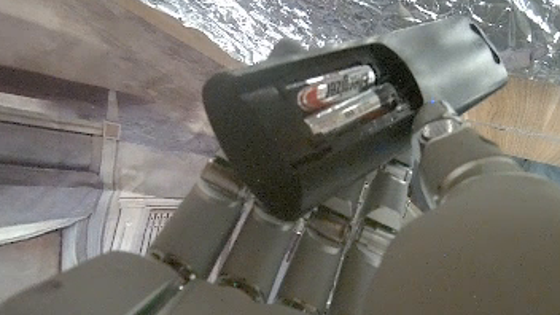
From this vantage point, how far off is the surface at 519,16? 249 millimeters
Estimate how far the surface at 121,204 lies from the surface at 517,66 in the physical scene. 609 millimeters
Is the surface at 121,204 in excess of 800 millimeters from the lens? no
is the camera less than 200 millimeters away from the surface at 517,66 no
